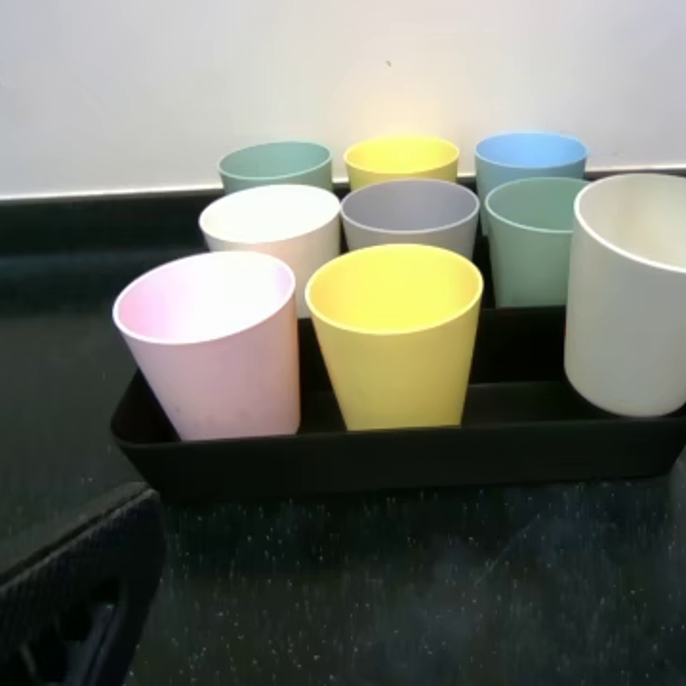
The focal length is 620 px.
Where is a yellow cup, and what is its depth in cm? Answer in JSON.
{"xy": [393, 294], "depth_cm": 30.2}
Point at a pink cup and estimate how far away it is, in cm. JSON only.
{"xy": [202, 313], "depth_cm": 29.9}
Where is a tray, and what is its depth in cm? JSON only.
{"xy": [538, 437], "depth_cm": 26.7}
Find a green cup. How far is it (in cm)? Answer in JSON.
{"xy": [528, 206], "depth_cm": 38.1}
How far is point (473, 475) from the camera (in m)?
0.282
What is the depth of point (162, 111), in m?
0.477
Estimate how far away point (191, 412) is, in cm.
26.9
